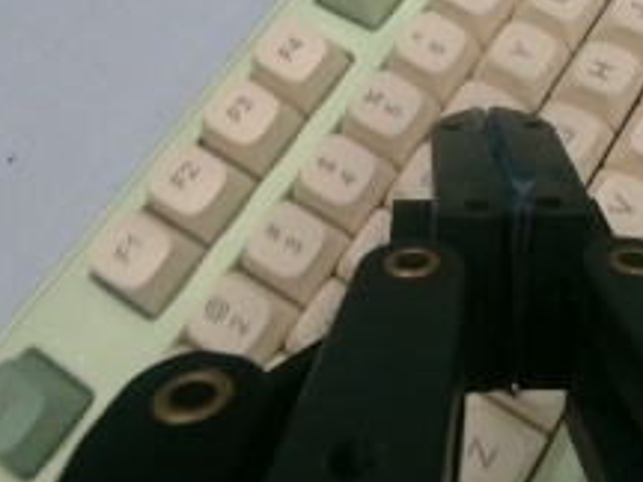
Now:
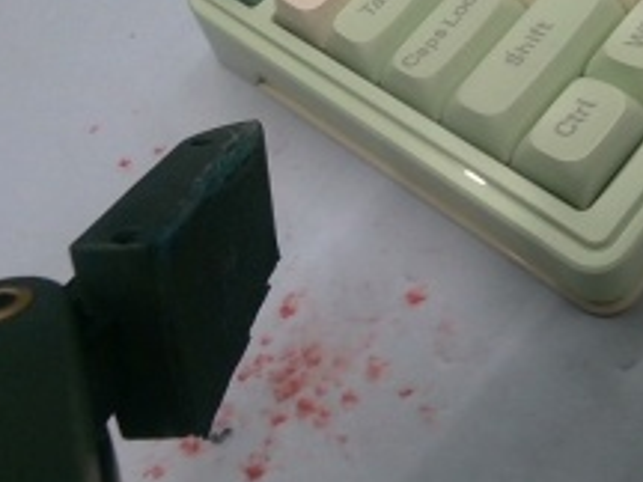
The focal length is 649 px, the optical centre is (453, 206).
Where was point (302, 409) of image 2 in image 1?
out of view
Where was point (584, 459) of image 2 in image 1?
out of view
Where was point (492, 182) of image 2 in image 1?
out of view
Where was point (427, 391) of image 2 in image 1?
out of view
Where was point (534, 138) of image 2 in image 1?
out of view
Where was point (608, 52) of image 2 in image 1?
out of view
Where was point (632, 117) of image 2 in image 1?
out of view
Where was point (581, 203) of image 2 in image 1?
out of view
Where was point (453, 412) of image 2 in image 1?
out of view
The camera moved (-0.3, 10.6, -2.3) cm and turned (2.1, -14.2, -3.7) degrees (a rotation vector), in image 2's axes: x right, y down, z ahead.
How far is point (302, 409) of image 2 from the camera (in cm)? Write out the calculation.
In image 1: out of view, so can't triangulate
Depth by eye ≈ 14.1 cm
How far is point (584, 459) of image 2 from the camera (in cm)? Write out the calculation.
In image 1: out of view, so can't triangulate
Depth by eye ≈ 11.9 cm
